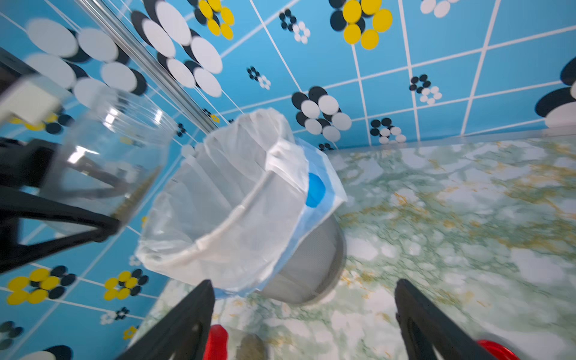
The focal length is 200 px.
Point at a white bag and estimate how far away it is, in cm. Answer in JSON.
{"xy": [205, 209], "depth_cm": 36.2}
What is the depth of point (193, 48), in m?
0.54
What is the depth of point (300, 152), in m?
0.21
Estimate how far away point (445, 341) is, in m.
0.06
